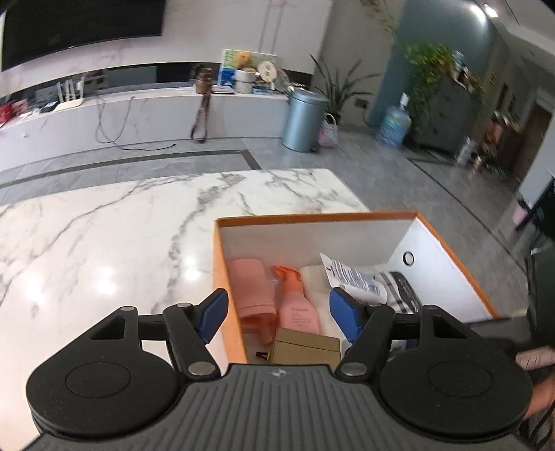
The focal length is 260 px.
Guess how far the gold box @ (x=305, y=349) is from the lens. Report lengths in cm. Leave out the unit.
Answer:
20.1
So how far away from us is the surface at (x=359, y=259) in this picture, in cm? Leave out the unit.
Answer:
38.4
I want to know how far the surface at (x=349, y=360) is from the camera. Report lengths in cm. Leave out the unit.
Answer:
6.2
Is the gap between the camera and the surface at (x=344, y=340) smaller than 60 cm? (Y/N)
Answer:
Y.
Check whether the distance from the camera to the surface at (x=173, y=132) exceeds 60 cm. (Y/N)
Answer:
Y.
